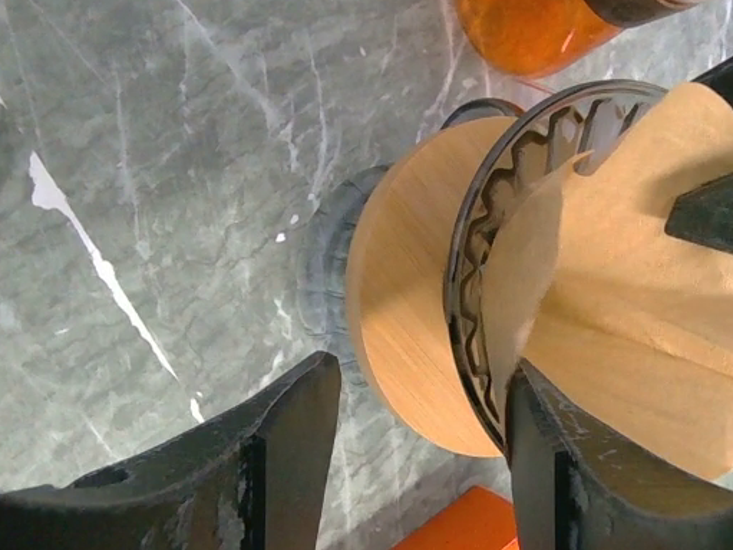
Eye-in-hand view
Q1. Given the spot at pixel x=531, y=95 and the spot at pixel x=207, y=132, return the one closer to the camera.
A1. The spot at pixel x=207, y=132

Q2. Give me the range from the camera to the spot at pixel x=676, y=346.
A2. ~17.5 centimetres

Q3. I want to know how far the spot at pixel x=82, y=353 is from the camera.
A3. ~25.8 centimetres

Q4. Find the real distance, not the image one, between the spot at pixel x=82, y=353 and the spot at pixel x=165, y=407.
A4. ~3.9 centimetres

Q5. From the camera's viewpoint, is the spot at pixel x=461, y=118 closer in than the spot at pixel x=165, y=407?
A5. No

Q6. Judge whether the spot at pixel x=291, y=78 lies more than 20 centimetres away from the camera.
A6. Yes

